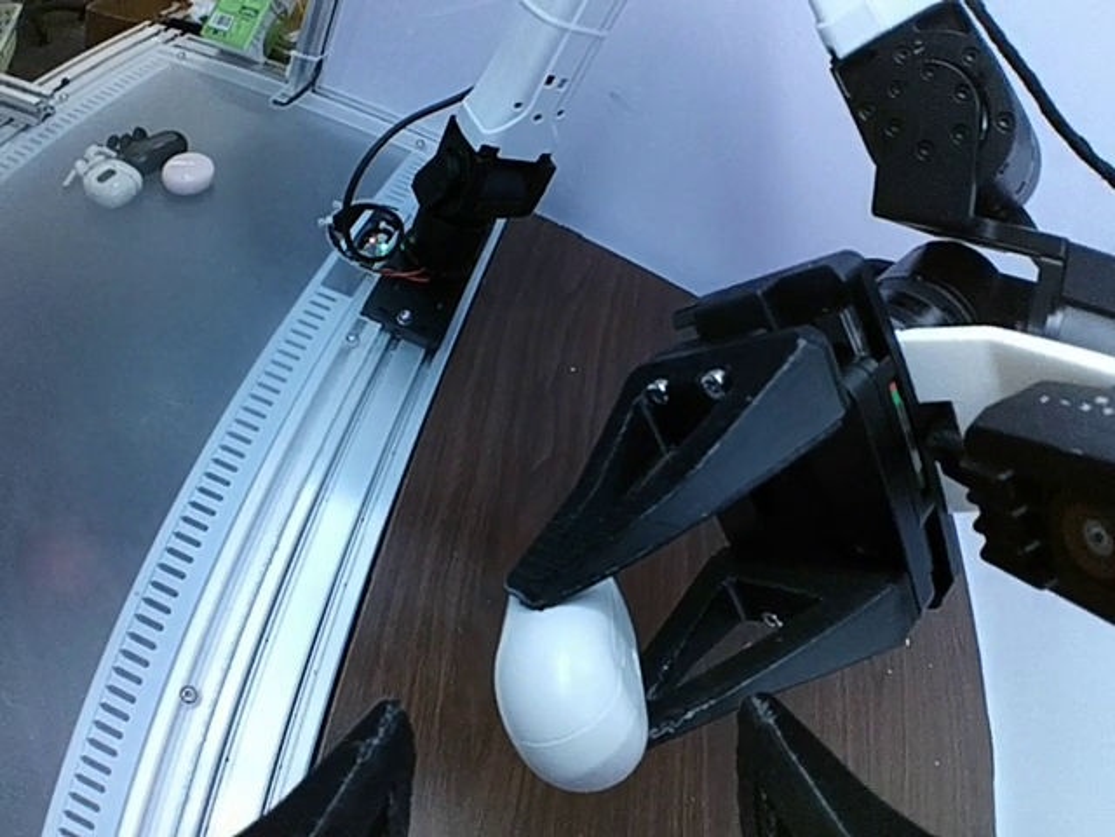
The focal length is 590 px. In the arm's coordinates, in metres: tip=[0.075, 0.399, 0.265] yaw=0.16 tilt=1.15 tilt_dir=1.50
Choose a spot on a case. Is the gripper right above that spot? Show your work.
Case: pixel (567, 689)
Going straight down, the gripper lands at: (575, 731)
Gap right in the picture ≈ -0.003 m
Gap up in the picture ≈ 0.007 m
Picture right, in the arm's axes = (cos(yaw), sin(yaw)) = (cos(0.16), sin(0.16)) = (0.987, 0.159)
Picture up, in the arm's axes = (-sin(yaw), cos(yaw)) = (-0.159, 0.987)
Move = gap right × picture right + gap up × picture up = -0.003 × (0.987, 0.159) + 0.007 × (-0.159, 0.987) = (-0.004, 0.006) m
New position = tip + move = (0.075, 0.399) + (-0.004, 0.006) = (0.071, 0.405) m
Length of the move = √((-0.004)² + 0.006²) = 0.007 m
Lined up (within 0.02 m)? 0.007 < 0.02, so yes
